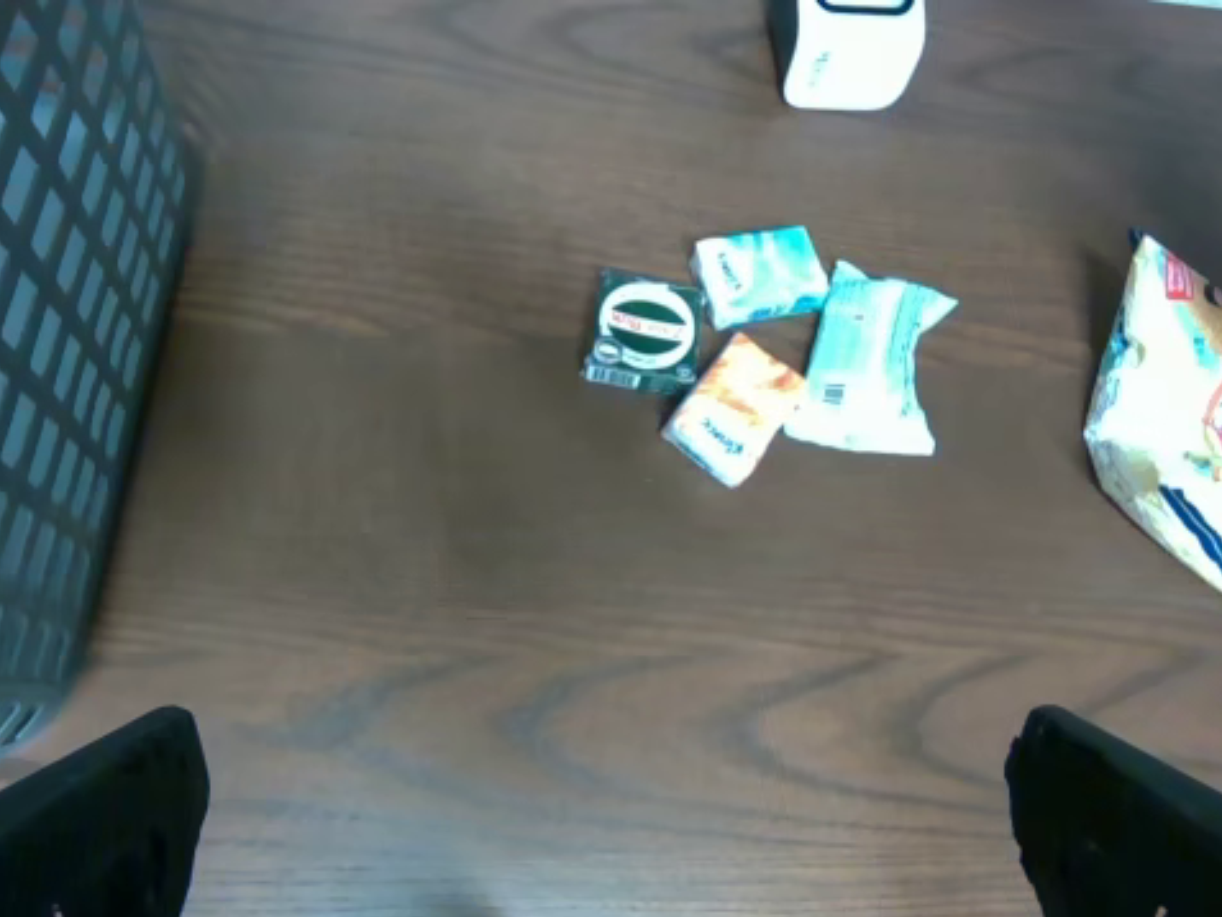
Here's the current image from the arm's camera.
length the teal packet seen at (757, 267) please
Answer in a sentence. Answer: The real-world length of the teal packet seen at (757, 267) comes to approximately 0.075 m.
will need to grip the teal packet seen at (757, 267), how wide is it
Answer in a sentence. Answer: The teal packet seen at (757, 267) is approximately 0.053 m in width.
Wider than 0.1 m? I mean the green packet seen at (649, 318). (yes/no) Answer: no
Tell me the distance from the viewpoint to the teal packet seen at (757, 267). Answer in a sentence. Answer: The teal packet seen at (757, 267) lies at roughly 0.496 m from the camera.
